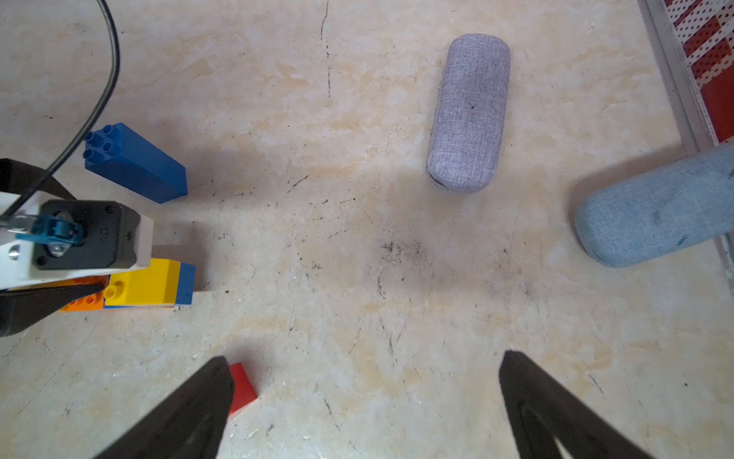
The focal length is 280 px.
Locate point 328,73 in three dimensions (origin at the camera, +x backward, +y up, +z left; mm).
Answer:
(-327, 173, 45)

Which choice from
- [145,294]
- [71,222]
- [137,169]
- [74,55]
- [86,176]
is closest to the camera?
[71,222]

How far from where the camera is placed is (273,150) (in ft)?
1.00

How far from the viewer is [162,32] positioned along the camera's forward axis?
368mm

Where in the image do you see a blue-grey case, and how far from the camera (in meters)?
[663,206], 0.225 meters

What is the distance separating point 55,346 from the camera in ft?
0.87

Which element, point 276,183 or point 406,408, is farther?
point 276,183

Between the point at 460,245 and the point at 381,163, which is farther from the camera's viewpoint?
the point at 381,163

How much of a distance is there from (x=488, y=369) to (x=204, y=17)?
512mm

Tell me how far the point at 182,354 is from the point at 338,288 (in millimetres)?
149

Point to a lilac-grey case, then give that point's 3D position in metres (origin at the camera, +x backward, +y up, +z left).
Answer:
(467, 111), at (-0.255, 0.101, -0.092)

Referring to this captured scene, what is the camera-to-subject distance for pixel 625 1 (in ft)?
1.07

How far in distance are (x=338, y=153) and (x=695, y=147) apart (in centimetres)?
36.3

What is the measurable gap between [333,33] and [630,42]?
1.115ft

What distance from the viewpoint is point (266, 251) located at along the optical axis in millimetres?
274

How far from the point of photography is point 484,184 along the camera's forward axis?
25.2 centimetres

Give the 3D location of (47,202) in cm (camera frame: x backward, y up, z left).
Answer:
(-14.9, 1.4, 17.2)

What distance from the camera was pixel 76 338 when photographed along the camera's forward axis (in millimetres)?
265

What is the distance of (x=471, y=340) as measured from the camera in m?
0.24
